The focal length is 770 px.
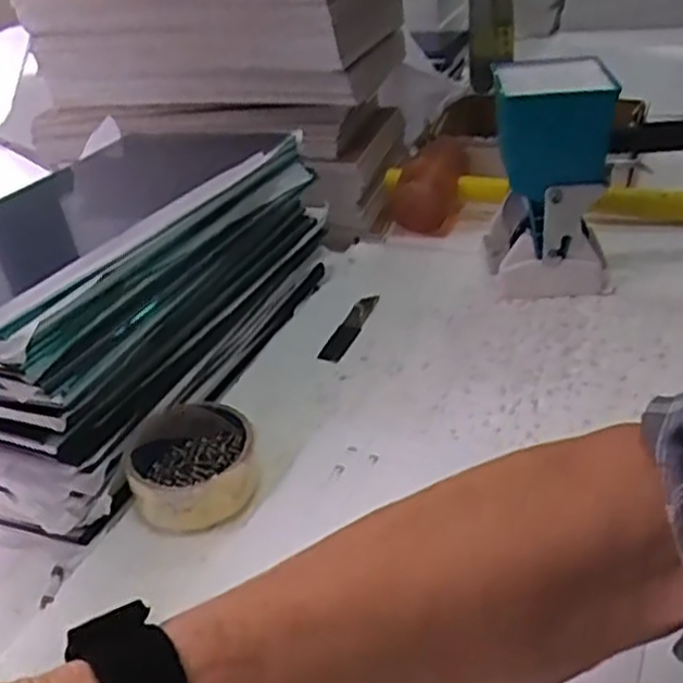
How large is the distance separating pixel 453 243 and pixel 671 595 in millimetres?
576

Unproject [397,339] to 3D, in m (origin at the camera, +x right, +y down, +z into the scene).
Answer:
(0.048, -0.002, 0.662)

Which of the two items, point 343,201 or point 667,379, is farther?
point 343,201

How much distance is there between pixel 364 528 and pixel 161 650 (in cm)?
8.3

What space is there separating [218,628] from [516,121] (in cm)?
57.4

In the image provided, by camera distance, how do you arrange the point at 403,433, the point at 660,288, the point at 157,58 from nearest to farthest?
the point at 403,433 → the point at 660,288 → the point at 157,58

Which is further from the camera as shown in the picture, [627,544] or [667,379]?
[667,379]

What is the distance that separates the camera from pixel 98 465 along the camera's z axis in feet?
1.659

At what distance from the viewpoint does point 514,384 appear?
0.593 meters

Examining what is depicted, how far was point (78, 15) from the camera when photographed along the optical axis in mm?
861

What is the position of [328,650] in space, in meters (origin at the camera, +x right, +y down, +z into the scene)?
(-0.004, 0.091, 0.230)

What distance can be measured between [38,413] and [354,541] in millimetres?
308

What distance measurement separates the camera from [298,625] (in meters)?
0.229

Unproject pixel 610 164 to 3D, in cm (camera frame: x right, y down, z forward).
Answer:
(23.5, -15.5, 67.1)

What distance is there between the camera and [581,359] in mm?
613

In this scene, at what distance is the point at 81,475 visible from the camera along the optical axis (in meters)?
0.499

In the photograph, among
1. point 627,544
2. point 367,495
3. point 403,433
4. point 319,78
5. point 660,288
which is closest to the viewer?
point 627,544

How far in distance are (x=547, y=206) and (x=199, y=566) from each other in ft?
1.304

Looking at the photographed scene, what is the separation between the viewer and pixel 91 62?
89.7 centimetres

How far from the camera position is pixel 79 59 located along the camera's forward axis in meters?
0.897

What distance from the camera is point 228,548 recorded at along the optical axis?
18.75 inches

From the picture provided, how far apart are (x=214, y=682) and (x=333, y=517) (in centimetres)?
28.4

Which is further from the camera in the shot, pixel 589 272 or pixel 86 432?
pixel 589 272
